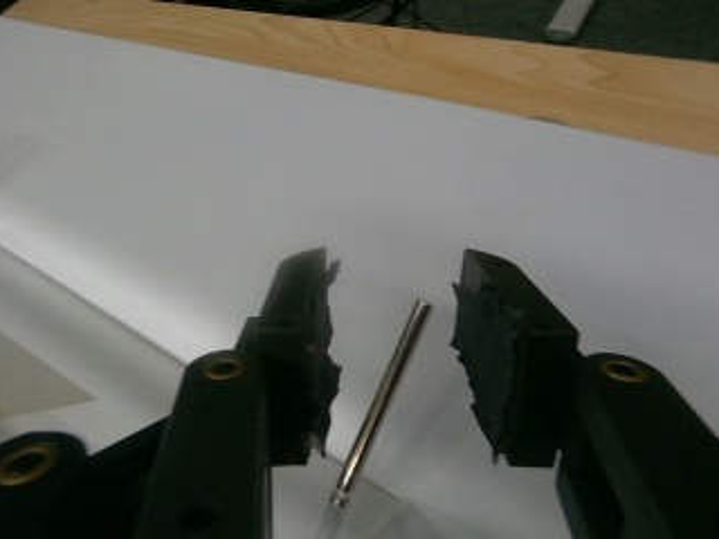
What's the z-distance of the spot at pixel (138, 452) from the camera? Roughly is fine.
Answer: Estimated at 6 cm.
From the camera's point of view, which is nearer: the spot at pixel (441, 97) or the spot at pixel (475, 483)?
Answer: The nearer one is the spot at pixel (475, 483).
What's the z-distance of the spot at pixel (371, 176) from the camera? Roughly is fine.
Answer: Somewhere near 24 cm.
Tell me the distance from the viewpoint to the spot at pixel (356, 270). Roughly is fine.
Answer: 21 cm from the camera.
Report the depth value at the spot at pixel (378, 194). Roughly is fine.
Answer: 23 cm or so.
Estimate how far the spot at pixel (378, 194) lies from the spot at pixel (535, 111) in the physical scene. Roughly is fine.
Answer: 11 cm or so.
